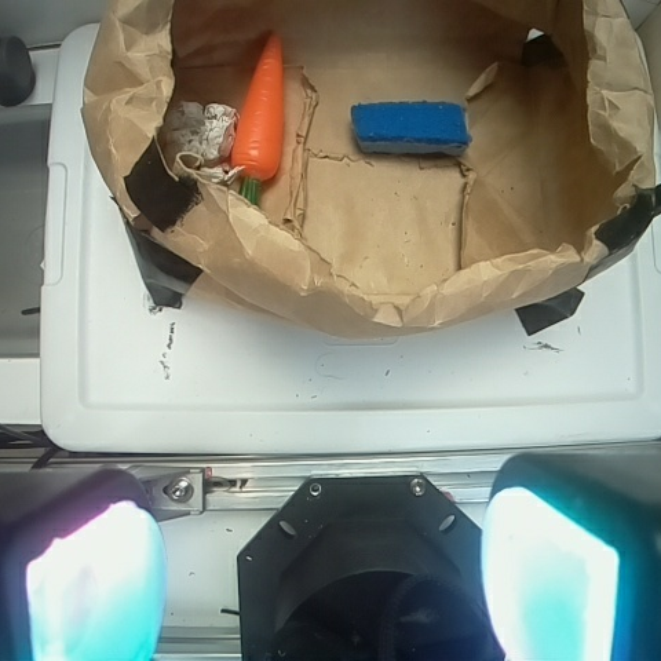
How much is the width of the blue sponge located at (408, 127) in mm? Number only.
31
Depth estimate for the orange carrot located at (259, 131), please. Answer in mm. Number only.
267
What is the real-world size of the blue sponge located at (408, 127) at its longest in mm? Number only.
67
